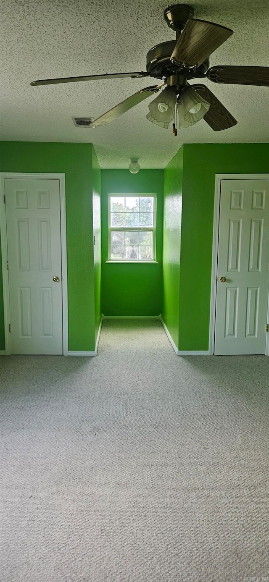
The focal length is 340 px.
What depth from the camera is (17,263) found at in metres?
3.98

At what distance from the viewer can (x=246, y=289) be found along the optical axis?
4.04 meters

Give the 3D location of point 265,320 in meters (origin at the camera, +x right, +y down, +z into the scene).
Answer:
(1.56, 0.35, 4.11)

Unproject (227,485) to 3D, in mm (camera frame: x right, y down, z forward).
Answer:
(542, 1137, 2014)

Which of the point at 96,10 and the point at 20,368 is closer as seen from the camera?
the point at 96,10

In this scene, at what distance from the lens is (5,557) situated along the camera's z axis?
155 cm

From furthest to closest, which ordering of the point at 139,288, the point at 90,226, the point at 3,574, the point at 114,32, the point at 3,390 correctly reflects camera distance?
the point at 139,288 > the point at 90,226 > the point at 3,390 > the point at 114,32 > the point at 3,574

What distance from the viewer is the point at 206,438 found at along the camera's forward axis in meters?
2.46

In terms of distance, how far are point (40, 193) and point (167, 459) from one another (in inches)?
118

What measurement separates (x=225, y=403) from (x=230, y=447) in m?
0.64

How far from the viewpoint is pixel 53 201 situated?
12.7ft

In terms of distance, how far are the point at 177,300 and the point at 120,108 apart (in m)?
2.76

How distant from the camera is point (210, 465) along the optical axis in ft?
7.13

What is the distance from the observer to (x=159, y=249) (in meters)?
5.78

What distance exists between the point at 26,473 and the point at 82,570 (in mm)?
745

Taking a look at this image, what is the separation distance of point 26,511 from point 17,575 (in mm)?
364

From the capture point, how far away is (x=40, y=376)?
351 centimetres

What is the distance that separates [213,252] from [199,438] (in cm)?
218

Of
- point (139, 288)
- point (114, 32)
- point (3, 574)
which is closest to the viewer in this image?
point (3, 574)

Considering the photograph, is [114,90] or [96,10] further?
[114,90]

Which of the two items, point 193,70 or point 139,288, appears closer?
point 193,70

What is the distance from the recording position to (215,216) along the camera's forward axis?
154 inches

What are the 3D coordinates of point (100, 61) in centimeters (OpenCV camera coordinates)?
(-20, -134, 201)
